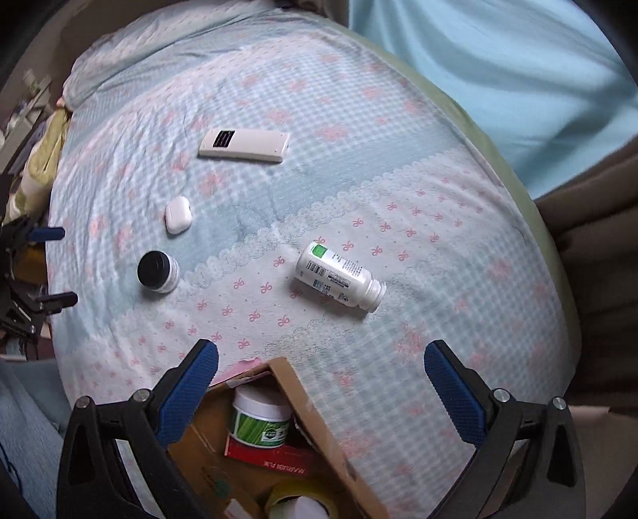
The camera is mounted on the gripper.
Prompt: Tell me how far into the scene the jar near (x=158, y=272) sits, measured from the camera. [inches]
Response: 10.6 inches or so.

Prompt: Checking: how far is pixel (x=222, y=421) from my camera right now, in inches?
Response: I'd say 10.4 inches.

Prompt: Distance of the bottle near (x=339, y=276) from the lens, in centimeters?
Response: Somewhere near 27.5 centimeters.

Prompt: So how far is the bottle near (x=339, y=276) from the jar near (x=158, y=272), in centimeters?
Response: Just about 23.3 centimeters.

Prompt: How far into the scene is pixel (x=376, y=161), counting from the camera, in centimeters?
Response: 36.3 centimeters.

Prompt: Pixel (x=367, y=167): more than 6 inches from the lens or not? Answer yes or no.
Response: Yes.

